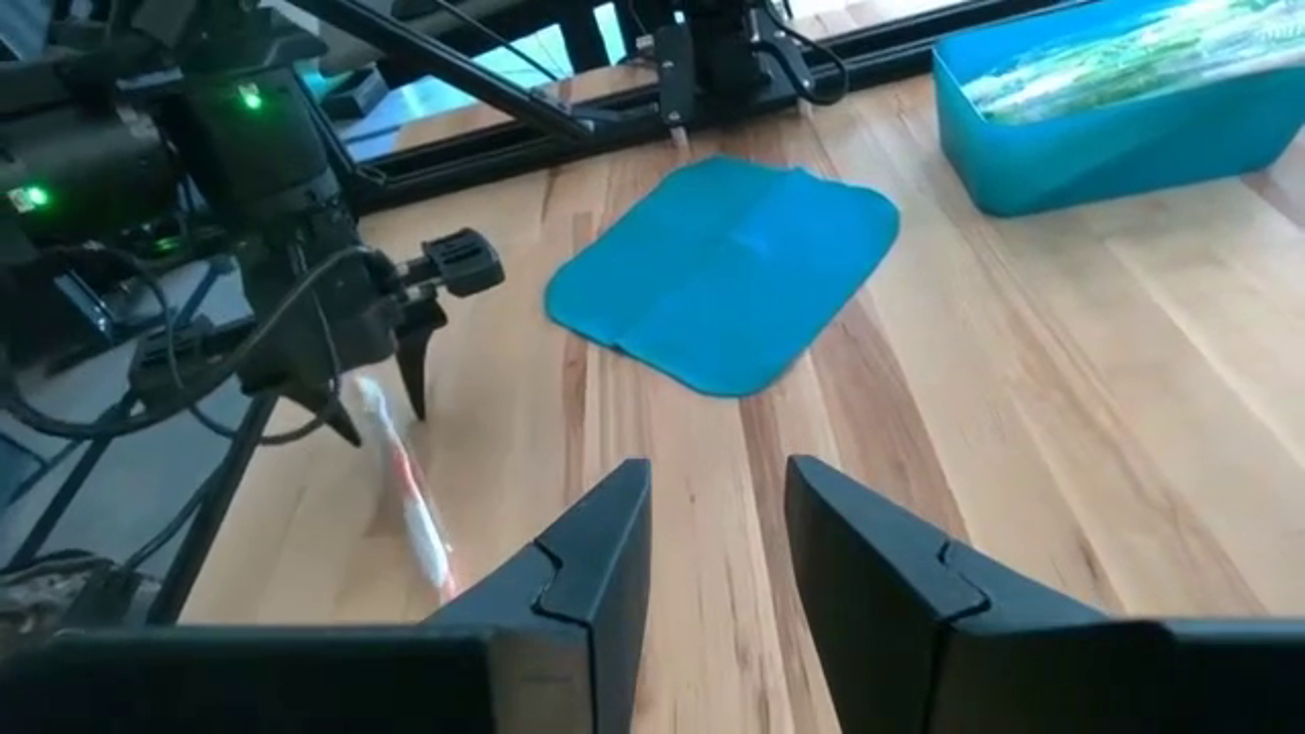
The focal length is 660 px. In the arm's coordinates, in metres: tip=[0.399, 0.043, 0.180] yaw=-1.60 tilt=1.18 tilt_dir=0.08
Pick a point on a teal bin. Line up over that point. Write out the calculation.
Teal bin: pixel (1204, 133)
Going straight down, the gripper lands: below the image
Error right in the image ≈ 0.259 m
Error up in the image ≈ 0.288 m
Image right, in the arm's axes = (cos(yaw), sin(yaw)) = (cos(-1.60), sin(-1.60)) = (-0.029, -1.000)
Image up, in the arm's axes = (-sin(yaw), cos(yaw)) = (1.000, -0.029)
Move = error right · image right + error up · image up = 0.259 · (-0.029, -1.000) + 0.288 · (1.000, -0.029) = (0.280, -0.267) m
Goal = tip + move = (0.399, 0.043) + (0.280, -0.267) = (0.679, -0.224) m
Length of the move = √(0.280² + (-0.267)²) = 0.387 m
Lined up to begin with (within 0.02 m)? 0.387 ≥ 0.02, so no
